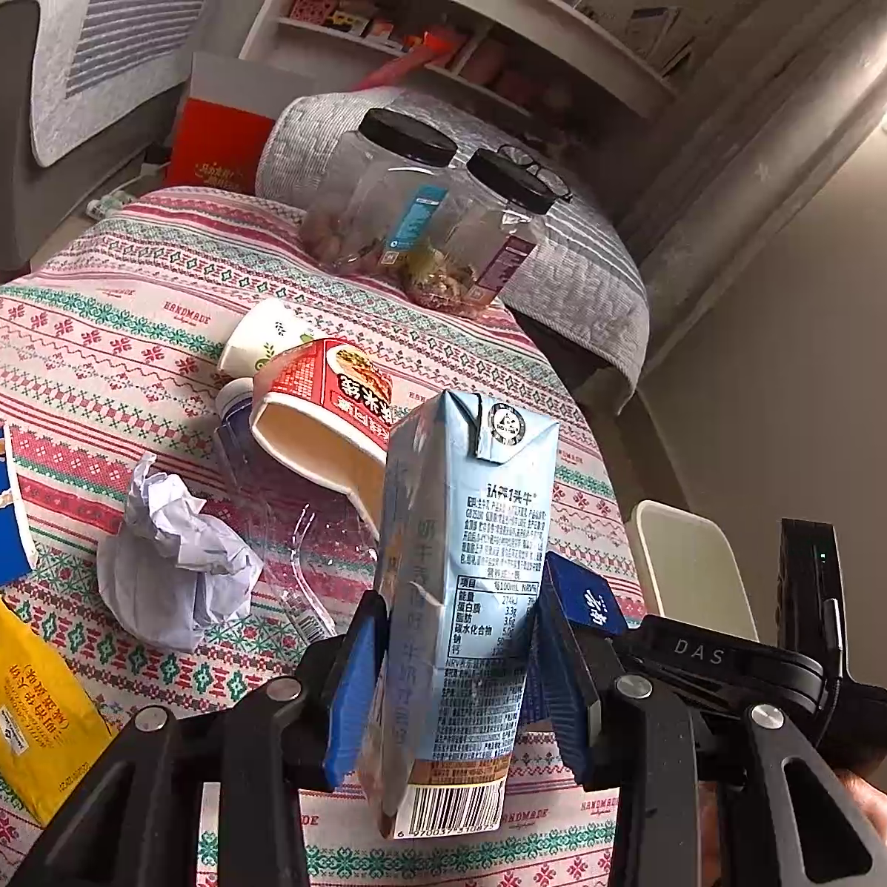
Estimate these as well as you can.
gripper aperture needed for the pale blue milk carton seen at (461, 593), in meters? 0.035
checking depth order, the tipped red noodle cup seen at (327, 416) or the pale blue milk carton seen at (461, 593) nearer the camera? pale blue milk carton
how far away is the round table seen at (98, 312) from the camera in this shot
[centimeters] 24.7
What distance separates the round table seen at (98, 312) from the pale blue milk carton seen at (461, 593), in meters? 0.349
